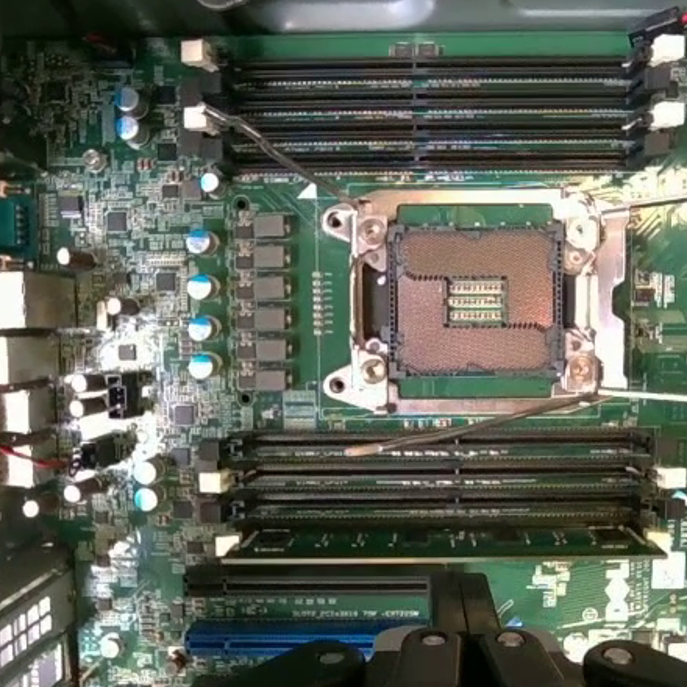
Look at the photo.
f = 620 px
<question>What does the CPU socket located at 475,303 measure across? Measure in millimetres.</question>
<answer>Somewhere near 58 millimetres.</answer>
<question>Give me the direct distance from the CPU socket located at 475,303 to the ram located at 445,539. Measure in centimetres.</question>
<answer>Roughly 7.9 centimetres in a straight line.</answer>
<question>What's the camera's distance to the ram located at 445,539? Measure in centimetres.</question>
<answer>Around 20.0 centimetres.</answer>
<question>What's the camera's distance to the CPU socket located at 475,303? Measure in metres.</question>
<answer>Looks like 0.210 metres.</answer>
